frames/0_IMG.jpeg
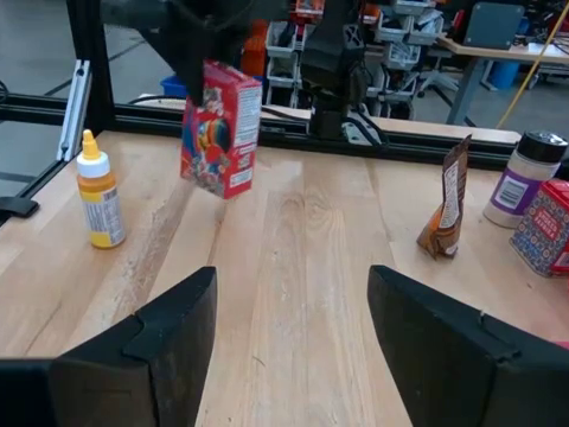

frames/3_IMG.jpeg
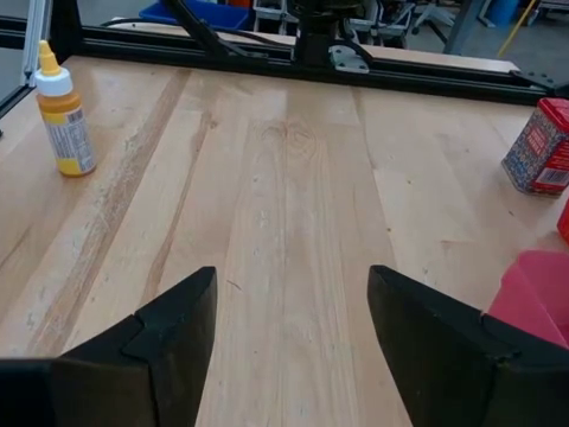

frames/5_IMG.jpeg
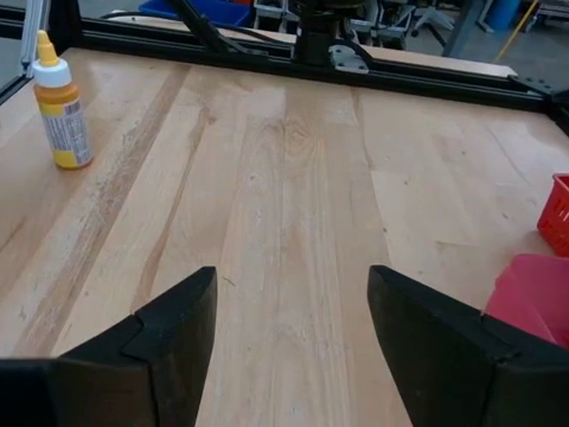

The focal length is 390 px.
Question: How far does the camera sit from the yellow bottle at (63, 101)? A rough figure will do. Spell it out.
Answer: Thirty-one centimetres

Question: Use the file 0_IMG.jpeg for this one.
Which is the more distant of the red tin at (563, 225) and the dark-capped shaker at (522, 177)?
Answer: The dark-capped shaker

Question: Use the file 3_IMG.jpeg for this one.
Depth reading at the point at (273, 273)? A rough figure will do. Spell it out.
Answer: Thirty centimetres

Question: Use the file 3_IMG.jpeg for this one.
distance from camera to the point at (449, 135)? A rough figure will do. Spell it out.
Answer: Fifty centimetres

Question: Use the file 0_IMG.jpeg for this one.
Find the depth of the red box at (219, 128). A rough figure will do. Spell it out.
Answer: Thirty-seven centimetres

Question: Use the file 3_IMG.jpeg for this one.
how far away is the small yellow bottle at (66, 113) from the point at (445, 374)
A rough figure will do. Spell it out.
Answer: Thirty-four centimetres

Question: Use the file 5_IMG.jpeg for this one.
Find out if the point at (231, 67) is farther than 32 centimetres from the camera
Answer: Yep

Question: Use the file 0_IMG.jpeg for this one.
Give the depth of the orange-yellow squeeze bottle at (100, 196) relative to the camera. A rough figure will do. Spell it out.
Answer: Thirty-four centimetres

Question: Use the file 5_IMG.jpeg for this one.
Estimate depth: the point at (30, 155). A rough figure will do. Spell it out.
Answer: Thirty-five centimetres

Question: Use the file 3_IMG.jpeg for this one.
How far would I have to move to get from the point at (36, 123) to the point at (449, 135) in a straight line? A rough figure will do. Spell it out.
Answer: Fifty centimetres

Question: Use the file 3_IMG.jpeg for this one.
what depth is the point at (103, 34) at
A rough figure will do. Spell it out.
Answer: Fifty-seven centimetres

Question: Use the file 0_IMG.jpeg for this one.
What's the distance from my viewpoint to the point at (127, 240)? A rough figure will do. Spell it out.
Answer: Thirty-nine centimetres

